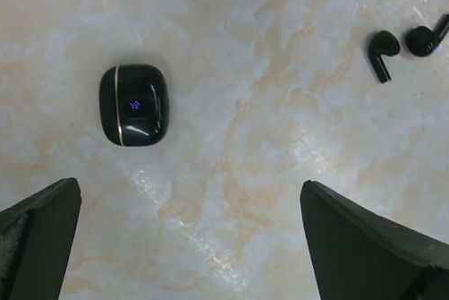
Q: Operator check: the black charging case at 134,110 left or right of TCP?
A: left
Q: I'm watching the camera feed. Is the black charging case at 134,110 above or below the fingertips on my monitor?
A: above
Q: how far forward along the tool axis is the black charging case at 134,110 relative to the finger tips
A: 91 mm
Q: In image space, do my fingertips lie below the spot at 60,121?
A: yes
